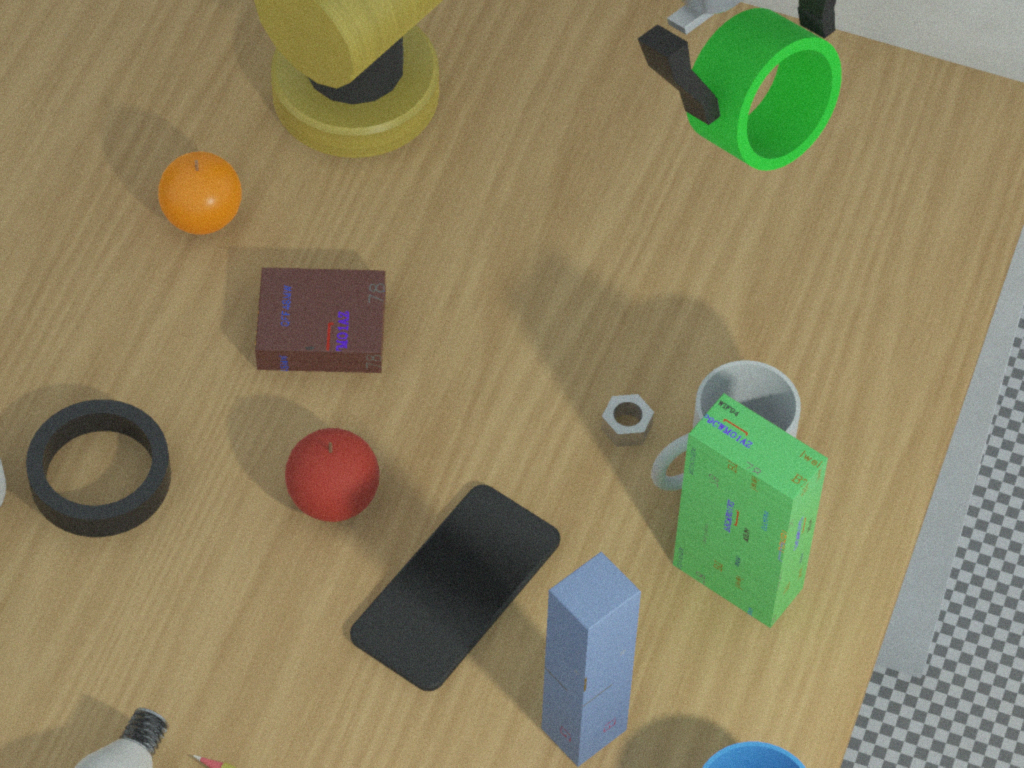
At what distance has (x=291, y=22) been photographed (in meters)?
2.193

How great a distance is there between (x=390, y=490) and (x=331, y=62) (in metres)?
0.319

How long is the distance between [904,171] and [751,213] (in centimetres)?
12.4

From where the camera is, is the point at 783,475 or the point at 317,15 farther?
the point at 317,15

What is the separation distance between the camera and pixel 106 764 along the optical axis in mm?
1937

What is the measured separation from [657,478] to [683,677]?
138mm

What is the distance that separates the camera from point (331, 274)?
7.177 ft

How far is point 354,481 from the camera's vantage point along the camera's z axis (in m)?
2.063

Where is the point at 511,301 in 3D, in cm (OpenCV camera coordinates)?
(0.0, -6.0, 221.0)

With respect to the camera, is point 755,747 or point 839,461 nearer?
point 755,747

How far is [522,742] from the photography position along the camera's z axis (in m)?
2.012

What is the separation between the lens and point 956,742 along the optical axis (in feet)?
10.076

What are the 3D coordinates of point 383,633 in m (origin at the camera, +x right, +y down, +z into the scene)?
(-0.087, 0.169, 2.047)

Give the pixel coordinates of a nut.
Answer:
[627,408]

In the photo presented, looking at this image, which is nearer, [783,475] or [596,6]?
[783,475]

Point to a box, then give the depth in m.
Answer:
(589, 658), 1.880 m

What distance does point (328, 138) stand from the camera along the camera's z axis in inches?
89.00

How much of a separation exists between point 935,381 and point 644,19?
1.287ft

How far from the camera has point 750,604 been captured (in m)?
2.056
